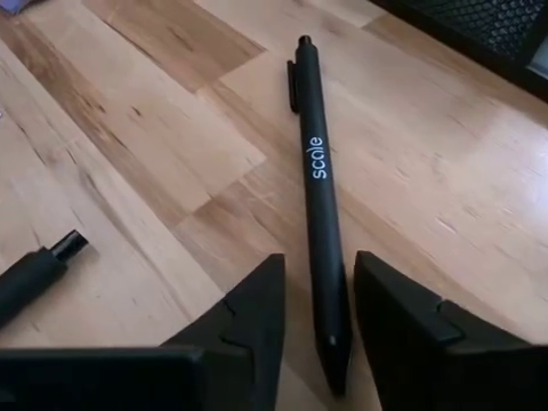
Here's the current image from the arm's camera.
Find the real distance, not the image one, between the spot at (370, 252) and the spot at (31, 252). About 10.1 cm, straight-line.
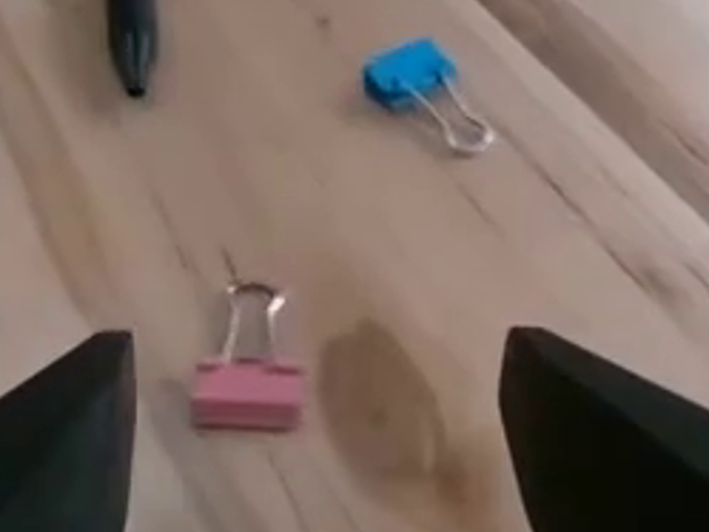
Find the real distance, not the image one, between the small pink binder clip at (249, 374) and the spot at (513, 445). About 4.4 cm, straight-line.
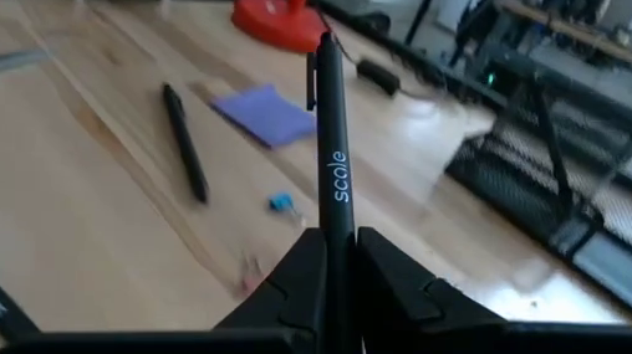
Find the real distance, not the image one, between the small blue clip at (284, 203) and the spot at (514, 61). About 319.6 cm, straight-line.
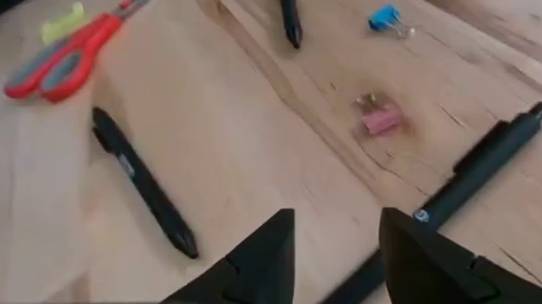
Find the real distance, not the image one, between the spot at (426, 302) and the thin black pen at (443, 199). About 6.7 cm, straight-line.
